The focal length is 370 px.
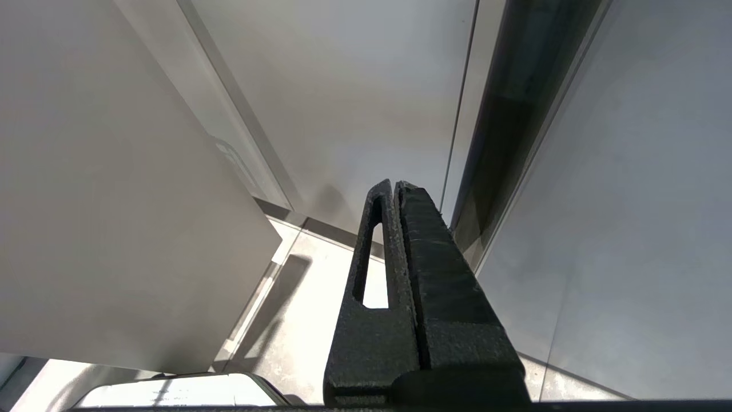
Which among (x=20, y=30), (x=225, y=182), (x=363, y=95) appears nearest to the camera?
(x=20, y=30)

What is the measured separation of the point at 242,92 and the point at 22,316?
0.324 metres

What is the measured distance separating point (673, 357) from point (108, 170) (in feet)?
2.095

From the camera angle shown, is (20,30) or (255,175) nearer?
(20,30)

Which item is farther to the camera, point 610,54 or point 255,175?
point 255,175

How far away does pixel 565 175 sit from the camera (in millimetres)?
241

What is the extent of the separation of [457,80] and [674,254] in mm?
207

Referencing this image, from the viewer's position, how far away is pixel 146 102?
1.243ft

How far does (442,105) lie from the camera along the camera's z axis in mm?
341

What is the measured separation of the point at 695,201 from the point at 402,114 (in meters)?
0.243

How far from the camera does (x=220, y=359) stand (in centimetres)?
77.7

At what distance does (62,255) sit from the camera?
35.4cm

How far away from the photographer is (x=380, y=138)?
42.4cm

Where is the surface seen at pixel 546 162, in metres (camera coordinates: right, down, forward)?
(0.121, -0.029, 0.239)

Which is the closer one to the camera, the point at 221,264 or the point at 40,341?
the point at 40,341

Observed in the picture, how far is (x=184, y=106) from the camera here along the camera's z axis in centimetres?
42.8

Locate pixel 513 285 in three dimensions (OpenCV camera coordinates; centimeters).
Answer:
(16.9, 9.0, 41.0)

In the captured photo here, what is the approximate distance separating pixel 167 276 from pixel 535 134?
48.1 cm

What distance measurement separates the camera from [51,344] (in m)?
0.373

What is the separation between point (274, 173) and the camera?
0.651 m

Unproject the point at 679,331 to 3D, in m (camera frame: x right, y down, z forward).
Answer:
(0.297, 0.117, 0.336)

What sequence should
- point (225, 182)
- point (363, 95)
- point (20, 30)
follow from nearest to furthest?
point (20, 30), point (363, 95), point (225, 182)

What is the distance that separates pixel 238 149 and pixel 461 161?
1.308 ft
